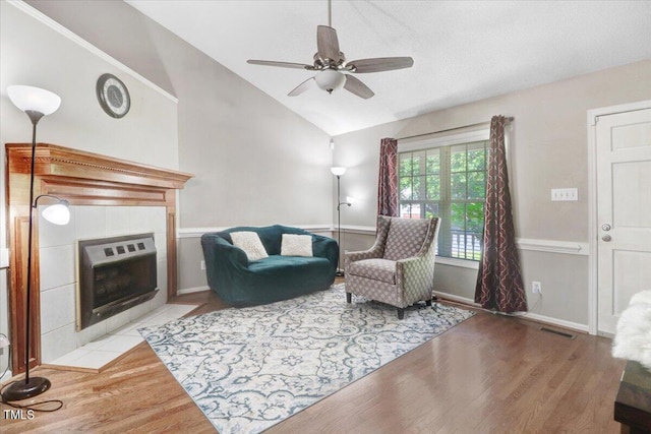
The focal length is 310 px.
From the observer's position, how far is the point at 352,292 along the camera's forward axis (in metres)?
3.55

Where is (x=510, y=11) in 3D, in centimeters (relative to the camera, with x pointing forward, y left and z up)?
(235, -140, 156)

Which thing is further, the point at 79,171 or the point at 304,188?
the point at 304,188

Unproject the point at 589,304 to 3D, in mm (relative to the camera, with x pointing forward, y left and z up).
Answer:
(2797, -2377, -788)

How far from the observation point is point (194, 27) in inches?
144

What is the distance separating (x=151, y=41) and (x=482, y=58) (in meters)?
3.63

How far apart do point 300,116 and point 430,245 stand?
3.05m

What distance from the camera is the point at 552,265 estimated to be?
3012mm

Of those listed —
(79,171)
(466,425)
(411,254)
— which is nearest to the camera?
(466,425)

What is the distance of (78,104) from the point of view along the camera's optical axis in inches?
102

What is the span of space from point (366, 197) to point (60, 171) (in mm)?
3691

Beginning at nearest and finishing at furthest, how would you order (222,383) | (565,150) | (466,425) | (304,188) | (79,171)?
(466,425), (222,383), (79,171), (565,150), (304,188)

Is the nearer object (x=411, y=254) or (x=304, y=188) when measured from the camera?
(x=411, y=254)

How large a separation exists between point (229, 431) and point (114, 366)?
48.1 inches

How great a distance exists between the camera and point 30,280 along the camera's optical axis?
1990 millimetres

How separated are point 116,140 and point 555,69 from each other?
4123 mm

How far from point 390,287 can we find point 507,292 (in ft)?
3.90

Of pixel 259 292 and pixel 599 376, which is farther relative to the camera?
pixel 259 292

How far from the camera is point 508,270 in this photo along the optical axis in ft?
10.4

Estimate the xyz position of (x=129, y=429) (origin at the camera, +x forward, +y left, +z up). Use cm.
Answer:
(159, 100, -109)

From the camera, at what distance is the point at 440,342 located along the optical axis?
8.60 ft

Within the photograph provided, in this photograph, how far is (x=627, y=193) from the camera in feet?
8.51

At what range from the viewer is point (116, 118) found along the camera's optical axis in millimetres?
2979
